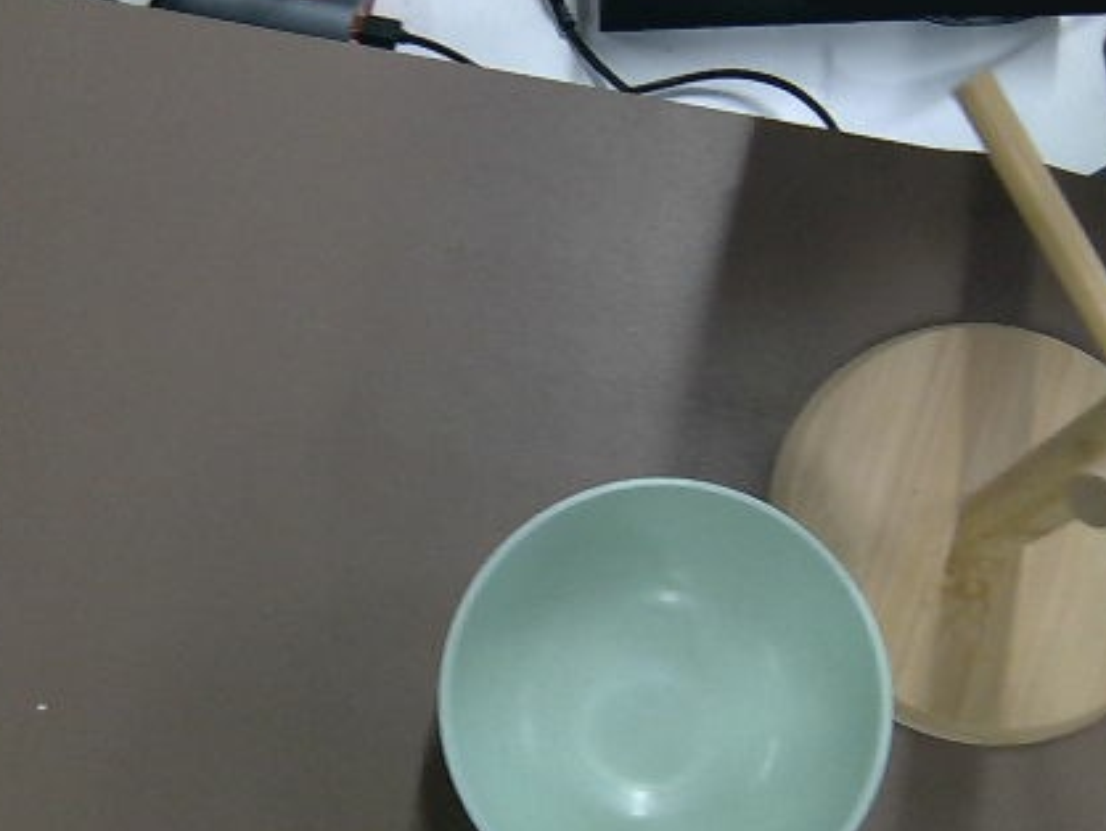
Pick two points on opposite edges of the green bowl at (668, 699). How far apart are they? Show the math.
True size ≈ 13.3 cm
Edges: (440, 705), (890, 705)
Apparent size = 890 − 440 = 450 px
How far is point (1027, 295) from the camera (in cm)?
45.4
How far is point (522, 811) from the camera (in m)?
0.37
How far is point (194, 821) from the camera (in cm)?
40.5
